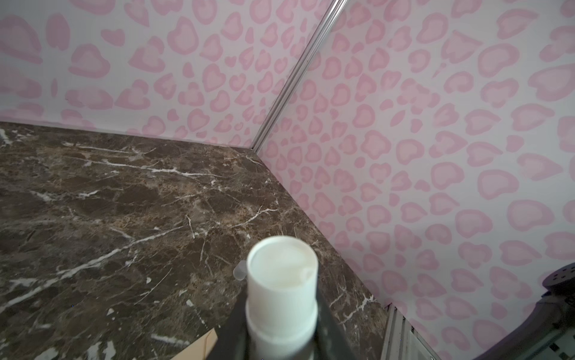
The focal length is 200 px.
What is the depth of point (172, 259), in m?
0.34
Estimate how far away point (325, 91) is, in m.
0.73
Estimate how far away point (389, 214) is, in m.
0.63
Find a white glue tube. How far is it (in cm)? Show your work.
Pixel: (282, 259)
Edges: (247, 297), (316, 298)
Size in the image = √((316 − 247)² + (298 − 297)²) = 69 px
Physical size ≈ 2.2 cm
Distance = focal length × physical size / size in the image = 200 × 2.2 / 69 = 6.4 cm
